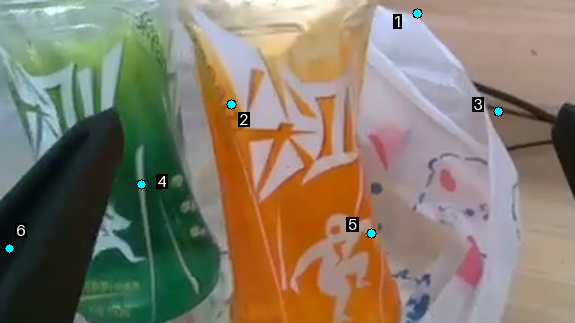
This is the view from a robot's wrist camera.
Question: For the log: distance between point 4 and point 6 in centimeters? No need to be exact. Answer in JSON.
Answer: {"value_cm": 14}

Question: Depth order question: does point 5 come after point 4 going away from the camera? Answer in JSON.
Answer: {"value": false}

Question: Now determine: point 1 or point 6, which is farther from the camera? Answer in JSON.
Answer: {"value": "point 1"}

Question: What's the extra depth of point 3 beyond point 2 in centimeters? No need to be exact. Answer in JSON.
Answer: {"value_cm": 27}

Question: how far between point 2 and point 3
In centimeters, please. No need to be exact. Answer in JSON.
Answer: {"value_cm": 33}

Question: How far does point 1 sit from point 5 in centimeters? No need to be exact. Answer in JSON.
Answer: {"value_cm": 31}

